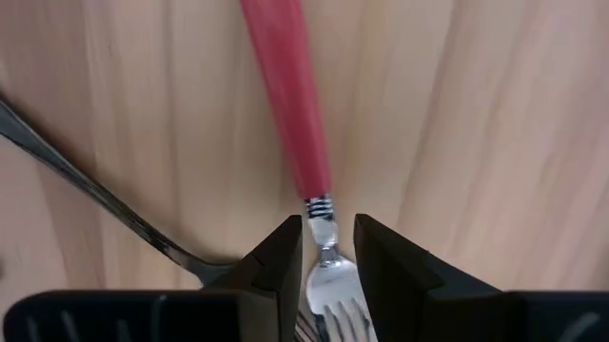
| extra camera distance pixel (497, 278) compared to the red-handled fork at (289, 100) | 4.5 cm. |
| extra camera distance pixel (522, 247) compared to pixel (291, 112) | 4.0 cm. |
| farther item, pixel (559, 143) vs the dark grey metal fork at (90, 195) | Pixel (559, 143). |
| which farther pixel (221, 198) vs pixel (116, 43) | Pixel (221, 198). |
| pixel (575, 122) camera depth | 12.5 cm. |
